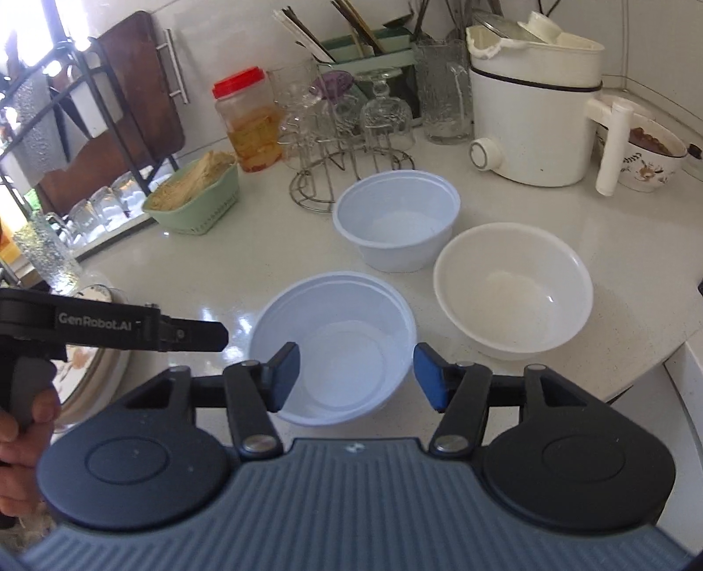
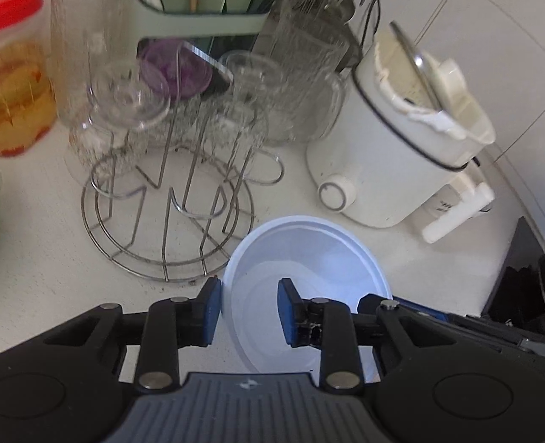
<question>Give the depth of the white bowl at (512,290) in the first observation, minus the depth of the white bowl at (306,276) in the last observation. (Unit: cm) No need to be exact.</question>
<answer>3</answer>
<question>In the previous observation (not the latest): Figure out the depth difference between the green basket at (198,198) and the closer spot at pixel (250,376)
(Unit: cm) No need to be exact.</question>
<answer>28</answer>
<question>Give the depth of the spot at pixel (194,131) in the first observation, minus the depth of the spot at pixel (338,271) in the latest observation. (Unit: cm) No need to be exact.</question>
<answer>33</answer>
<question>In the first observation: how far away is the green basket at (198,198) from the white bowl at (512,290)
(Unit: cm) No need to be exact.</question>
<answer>36</answer>
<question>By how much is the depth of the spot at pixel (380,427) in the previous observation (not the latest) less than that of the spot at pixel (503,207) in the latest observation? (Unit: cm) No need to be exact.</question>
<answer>42</answer>
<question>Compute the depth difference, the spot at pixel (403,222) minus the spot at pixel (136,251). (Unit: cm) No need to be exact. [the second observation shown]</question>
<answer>16</answer>
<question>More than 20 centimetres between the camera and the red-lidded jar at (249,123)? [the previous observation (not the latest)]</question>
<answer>yes</answer>
